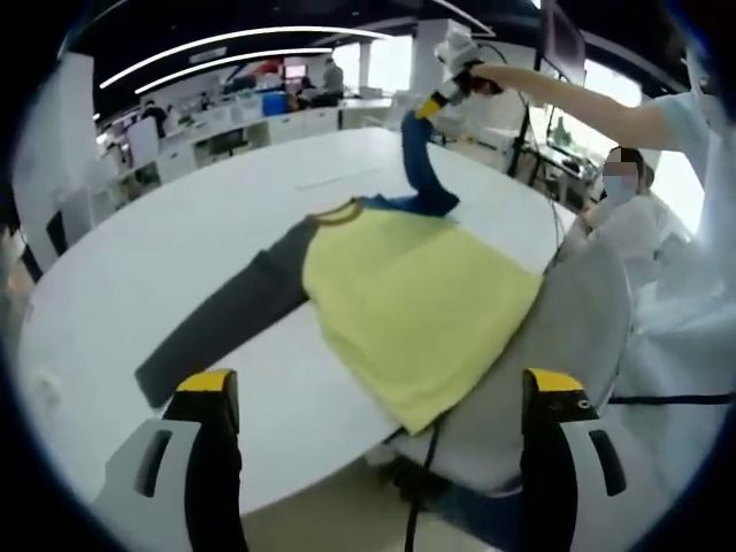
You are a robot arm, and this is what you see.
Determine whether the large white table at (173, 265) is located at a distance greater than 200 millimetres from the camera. yes
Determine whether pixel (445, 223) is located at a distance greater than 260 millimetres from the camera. yes
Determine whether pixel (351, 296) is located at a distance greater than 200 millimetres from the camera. yes
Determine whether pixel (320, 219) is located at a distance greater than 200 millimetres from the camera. yes
